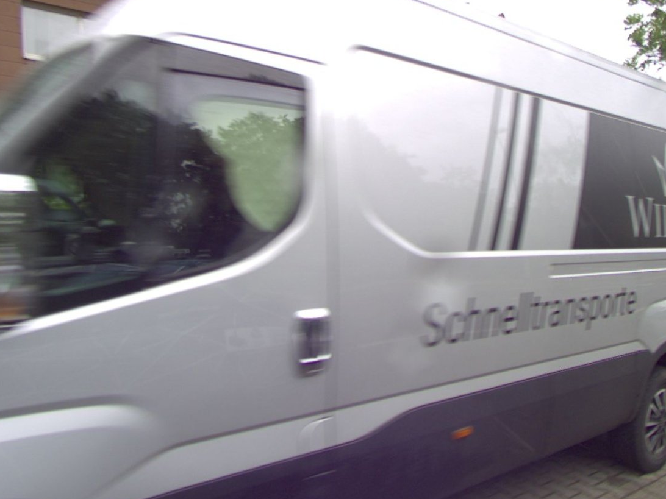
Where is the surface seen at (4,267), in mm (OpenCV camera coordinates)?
(-718, 38, 1355)

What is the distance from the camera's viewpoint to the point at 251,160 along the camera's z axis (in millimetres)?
2050

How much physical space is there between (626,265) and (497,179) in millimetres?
1269

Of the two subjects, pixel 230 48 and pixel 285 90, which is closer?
pixel 230 48

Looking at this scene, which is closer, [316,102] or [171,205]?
[171,205]

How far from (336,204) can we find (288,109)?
0.36m

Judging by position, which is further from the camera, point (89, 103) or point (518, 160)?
point (518, 160)

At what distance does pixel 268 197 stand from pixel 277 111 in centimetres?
31

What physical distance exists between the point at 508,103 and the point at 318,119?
120cm

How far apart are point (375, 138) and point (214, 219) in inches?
31.6

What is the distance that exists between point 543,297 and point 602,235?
676 mm

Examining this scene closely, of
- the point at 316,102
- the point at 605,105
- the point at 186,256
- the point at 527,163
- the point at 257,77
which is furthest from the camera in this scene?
the point at 605,105

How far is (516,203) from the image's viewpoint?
112 inches

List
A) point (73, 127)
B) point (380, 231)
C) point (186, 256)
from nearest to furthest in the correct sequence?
point (73, 127) → point (186, 256) → point (380, 231)

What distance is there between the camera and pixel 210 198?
1.89 metres

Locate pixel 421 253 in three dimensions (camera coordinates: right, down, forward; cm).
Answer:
(36, 1, 245)

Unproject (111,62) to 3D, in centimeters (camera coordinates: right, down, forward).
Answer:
(-63, -51, 175)

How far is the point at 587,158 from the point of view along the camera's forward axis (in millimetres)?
3238

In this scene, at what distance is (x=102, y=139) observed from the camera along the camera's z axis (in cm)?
188

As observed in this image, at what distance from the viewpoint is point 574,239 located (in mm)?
3139

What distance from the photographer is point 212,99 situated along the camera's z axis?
6.18 feet

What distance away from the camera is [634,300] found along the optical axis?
3.57 metres

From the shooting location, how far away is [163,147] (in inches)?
70.3
